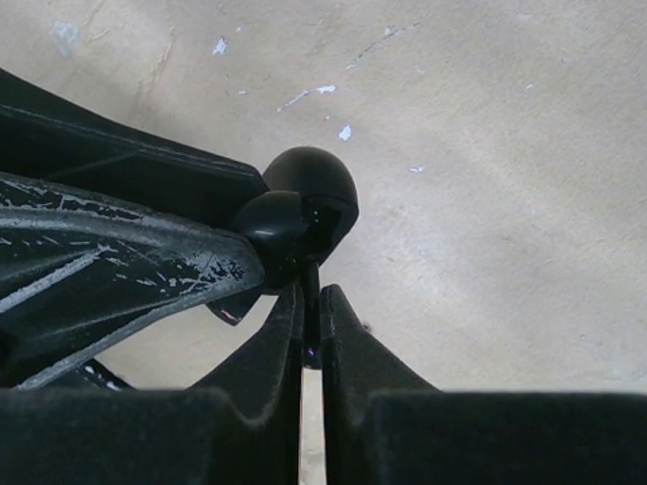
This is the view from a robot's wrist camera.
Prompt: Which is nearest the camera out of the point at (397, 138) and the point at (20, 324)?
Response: point at (20, 324)

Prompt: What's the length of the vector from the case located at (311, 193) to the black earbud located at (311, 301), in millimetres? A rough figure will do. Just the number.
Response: 29

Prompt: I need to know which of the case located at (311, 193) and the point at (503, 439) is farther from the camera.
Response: case located at (311, 193)

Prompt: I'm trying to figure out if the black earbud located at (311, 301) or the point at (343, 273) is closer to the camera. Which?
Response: black earbud located at (311, 301)

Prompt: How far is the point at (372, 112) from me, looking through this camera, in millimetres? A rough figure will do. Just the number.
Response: 242

